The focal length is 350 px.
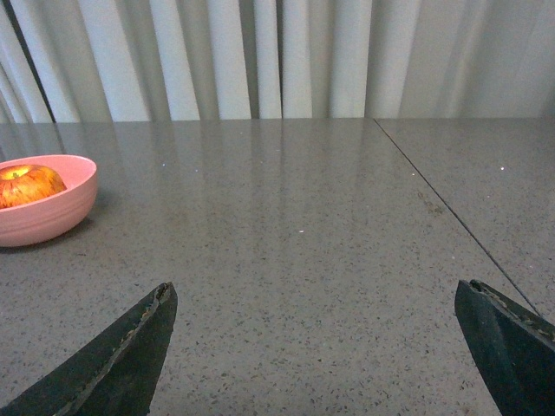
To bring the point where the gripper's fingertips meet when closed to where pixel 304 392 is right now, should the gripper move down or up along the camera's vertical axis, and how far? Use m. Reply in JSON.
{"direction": "down", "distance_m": 0.084}

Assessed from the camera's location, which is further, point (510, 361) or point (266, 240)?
point (266, 240)

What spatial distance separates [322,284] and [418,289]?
7.7 cm

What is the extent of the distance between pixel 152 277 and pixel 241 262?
0.077 m

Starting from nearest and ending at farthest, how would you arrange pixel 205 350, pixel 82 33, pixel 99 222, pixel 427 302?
pixel 205 350, pixel 427 302, pixel 99 222, pixel 82 33

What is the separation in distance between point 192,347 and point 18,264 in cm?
19.7

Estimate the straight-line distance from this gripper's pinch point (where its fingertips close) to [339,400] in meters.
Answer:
0.133

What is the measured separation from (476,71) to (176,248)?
0.707 m

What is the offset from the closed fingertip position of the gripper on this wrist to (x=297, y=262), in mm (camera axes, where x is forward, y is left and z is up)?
(208, -10, -22)

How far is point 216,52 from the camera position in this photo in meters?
0.663

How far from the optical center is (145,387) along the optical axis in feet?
0.268

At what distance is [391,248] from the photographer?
0.324m

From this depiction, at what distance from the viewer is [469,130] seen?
2.078 ft

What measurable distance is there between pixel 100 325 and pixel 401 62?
2.214ft

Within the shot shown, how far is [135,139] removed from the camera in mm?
614

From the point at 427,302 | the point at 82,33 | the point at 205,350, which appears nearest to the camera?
the point at 205,350

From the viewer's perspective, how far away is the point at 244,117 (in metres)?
0.730

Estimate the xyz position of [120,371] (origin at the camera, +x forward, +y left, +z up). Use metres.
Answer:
(0.070, 0.032, -0.033)

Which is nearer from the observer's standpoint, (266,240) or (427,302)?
(427,302)

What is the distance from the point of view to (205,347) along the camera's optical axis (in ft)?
0.755

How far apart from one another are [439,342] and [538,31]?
2.347 ft

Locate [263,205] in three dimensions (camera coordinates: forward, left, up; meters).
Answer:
(0.398, 0.017, 0.007)

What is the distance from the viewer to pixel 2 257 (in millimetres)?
316

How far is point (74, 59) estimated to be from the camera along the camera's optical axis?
689 mm

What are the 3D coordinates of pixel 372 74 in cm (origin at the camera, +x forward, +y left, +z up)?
(70.4, -19.4, 28.2)

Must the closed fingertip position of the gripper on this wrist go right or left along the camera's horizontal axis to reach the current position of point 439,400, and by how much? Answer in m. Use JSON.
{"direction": "right", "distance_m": 0.085}

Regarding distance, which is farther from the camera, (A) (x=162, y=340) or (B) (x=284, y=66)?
(B) (x=284, y=66)
